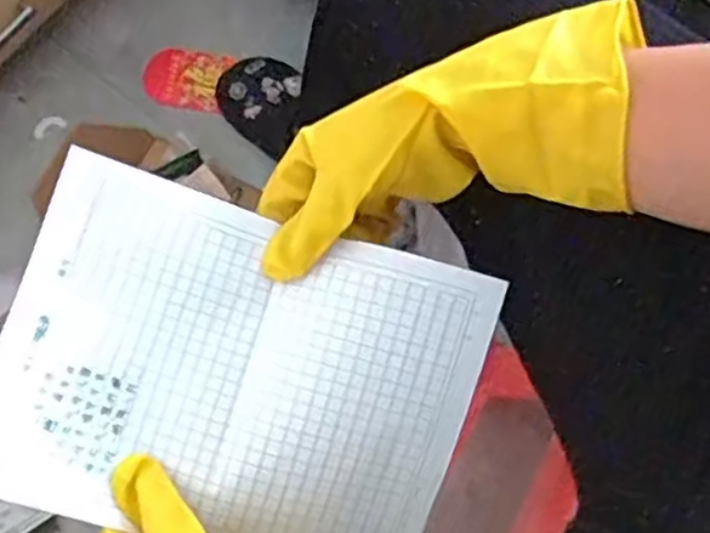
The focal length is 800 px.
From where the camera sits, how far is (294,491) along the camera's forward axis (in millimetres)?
439

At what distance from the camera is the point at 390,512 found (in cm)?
45.8

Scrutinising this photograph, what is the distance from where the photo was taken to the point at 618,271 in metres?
0.434

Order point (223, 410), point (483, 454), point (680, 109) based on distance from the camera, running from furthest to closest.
point (483, 454)
point (223, 410)
point (680, 109)

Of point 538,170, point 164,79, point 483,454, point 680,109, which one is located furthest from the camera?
point 164,79

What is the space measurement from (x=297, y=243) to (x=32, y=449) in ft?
0.588

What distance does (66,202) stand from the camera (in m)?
0.430

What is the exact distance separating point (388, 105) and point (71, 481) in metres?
0.260

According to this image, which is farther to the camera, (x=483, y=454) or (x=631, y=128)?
(x=483, y=454)

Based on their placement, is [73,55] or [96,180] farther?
[73,55]

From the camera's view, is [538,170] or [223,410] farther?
[223,410]

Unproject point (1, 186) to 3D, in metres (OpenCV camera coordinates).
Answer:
(-0.447, -0.102, 0.984)

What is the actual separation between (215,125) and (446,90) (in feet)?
2.091

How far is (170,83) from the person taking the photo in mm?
1010

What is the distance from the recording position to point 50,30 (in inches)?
38.45

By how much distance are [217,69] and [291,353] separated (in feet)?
2.198

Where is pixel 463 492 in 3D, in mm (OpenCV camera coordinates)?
(121, 254, 900)

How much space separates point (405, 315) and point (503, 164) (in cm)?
9.8

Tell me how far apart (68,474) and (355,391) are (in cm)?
16.0

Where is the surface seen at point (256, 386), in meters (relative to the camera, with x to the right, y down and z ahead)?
(-0.055, 0.068, 0.444)

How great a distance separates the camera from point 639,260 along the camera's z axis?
42.5cm

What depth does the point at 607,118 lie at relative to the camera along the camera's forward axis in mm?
376

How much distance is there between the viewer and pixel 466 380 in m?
0.455
